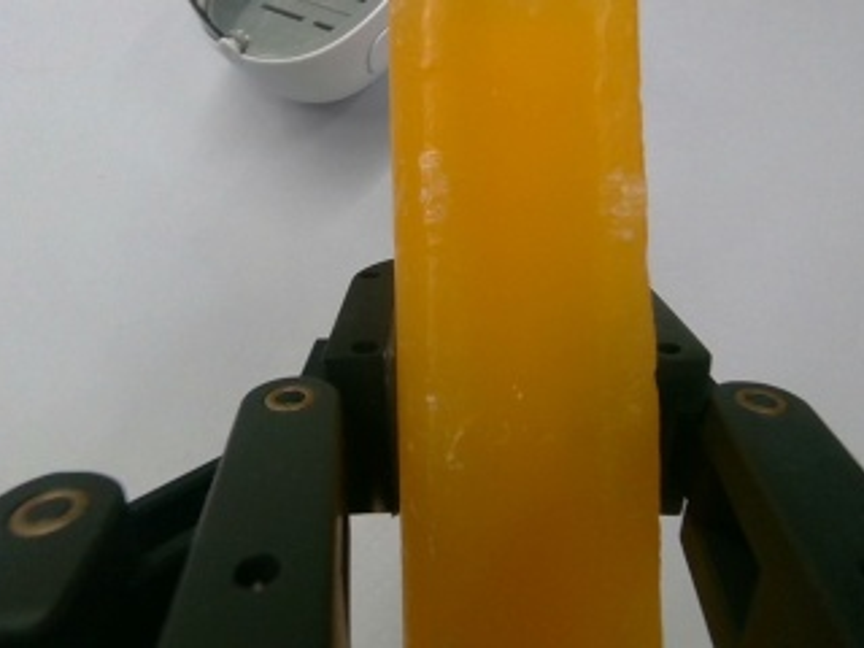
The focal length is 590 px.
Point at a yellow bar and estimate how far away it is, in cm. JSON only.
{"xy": [527, 344], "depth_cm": 7.5}
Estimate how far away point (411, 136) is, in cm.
7.8
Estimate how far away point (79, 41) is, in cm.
27.0
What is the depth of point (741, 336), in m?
0.222
